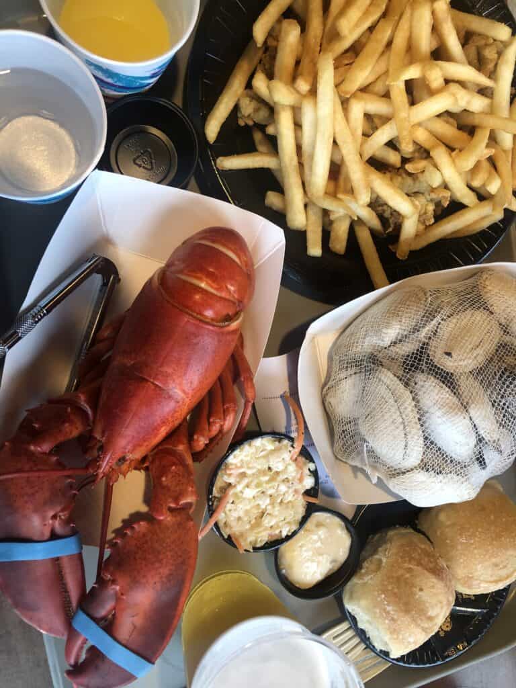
Prompt: What's the distance to the lobster body shell at (x=173, y=345) from the camera position? Use mm. Leave out the unit.
Response: 531

Prompt: What's the distance from my viewpoint to the dinner roll at (x=399, y=591)? Use mm. Leave out the unit.
Response: 565

Prompt: Along the viewing direction, how far away is the french fry at (x=288, y=126)? Use mm. Leave out the unit.
Response: 530

Prompt: Out of the black plastic plate with rolls at (x=460, y=614) and the surface at (x=84, y=95), which is closer in?
Response: surface at (x=84, y=95)

Prompt: i need the depth for the black plastic cup at (x=308, y=492)
Use mm. Leave out the unit.
Response: 564

Prompt: Depth of the surface at (x=136, y=207) from the viewer? Use mm. Leave out the unit.
Response: 542

